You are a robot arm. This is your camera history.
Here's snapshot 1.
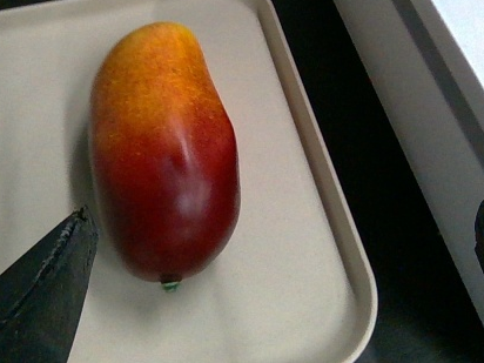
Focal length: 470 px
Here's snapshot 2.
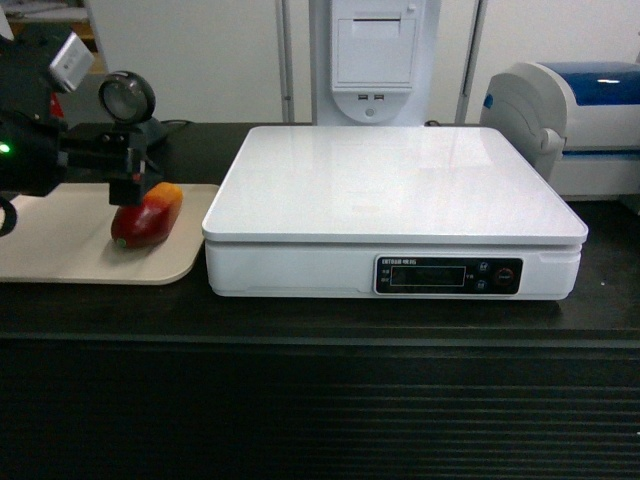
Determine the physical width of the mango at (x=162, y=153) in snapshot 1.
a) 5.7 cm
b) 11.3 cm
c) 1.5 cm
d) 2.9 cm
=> a
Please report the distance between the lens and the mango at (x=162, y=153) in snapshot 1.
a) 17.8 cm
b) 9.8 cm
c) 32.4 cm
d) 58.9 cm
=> a
